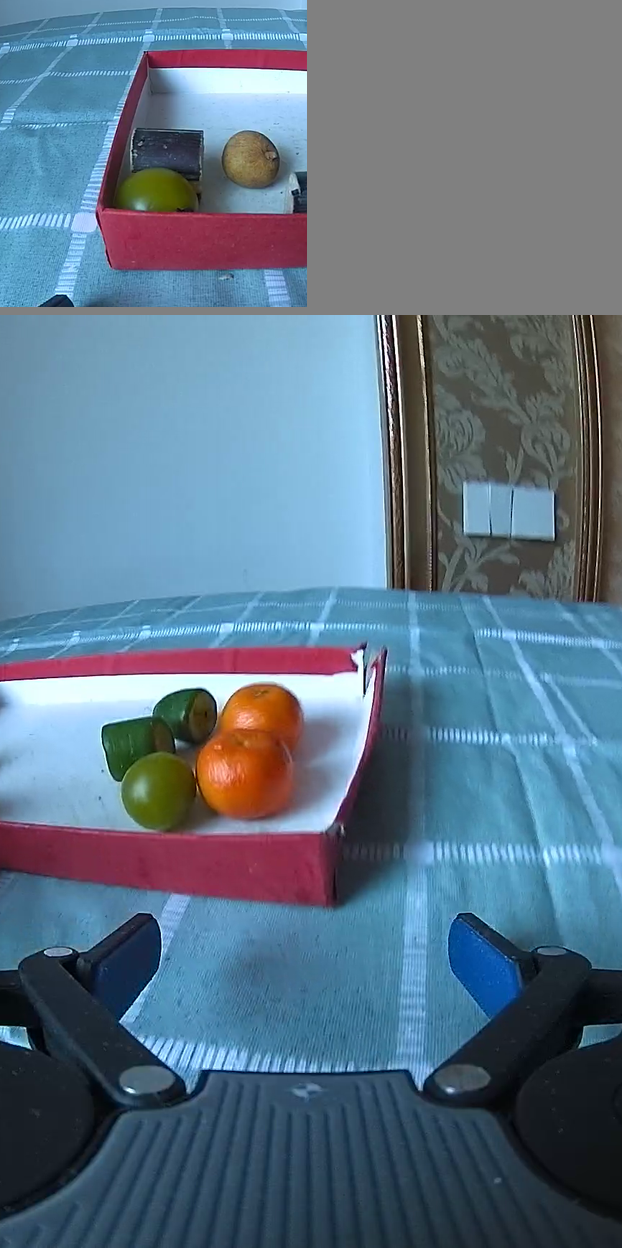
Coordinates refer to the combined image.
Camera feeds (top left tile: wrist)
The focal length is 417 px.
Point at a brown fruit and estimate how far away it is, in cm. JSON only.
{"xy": [250, 158], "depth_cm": 20.0}
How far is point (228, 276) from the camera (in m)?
0.17
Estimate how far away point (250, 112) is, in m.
0.28
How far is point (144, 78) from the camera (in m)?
0.28
